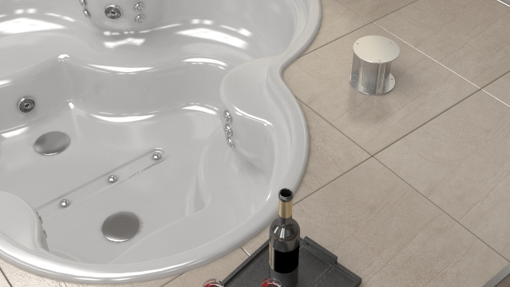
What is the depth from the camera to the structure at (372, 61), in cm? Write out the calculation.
Opposite edges: (374, 35), (374, 94)
Real size across the view: about 19.2 cm
Size in pixels = 94 - 35 = 59 px
Focal length: about 710 px
Depth = focal length * real size / size in pixels = 710 * 19.2 / 59 = 231.1 cm
